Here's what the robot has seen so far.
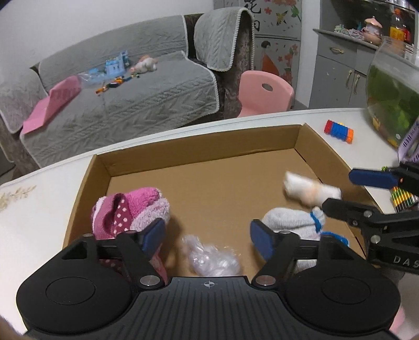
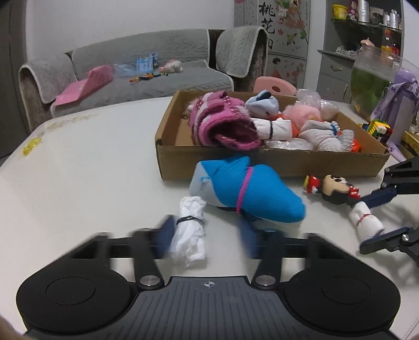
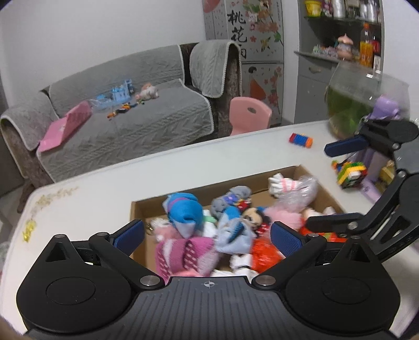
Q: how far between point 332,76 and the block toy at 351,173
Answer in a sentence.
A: It's about 34.3 cm.
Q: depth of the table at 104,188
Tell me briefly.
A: 42.6 cm or so.
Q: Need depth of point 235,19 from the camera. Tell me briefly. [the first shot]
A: Around 67.3 cm.
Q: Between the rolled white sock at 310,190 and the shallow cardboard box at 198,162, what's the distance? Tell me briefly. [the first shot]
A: Best guess: 16.0 cm.
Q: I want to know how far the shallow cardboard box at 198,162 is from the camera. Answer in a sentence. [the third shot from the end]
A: I'd say 28.8 cm.
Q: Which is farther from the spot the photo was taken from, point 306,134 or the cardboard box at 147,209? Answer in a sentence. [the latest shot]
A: Point 306,134 is the more distant one.
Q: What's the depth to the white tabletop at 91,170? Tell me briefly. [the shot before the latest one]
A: 23.5 cm from the camera.
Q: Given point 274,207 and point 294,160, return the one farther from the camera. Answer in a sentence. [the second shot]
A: My answer is point 294,160.
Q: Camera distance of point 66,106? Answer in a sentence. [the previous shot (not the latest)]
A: I'd estimate 86.7 cm.
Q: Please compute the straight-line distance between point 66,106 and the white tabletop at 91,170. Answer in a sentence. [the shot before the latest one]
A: The distance is about 101.3 cm.
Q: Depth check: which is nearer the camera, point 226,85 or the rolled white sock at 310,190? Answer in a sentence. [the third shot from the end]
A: The rolled white sock at 310,190 is the nearer one.
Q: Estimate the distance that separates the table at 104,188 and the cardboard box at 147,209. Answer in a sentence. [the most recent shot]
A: That's roughly 18.0 cm.
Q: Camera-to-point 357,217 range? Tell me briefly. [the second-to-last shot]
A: Approximately 15.9 cm.
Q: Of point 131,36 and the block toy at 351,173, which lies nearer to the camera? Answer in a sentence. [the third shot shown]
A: It looks like the block toy at 351,173 is nearer.
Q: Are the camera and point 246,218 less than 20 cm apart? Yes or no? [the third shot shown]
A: no
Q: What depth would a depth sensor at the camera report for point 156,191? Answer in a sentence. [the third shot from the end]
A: It's roughly 17.2 cm from the lens.
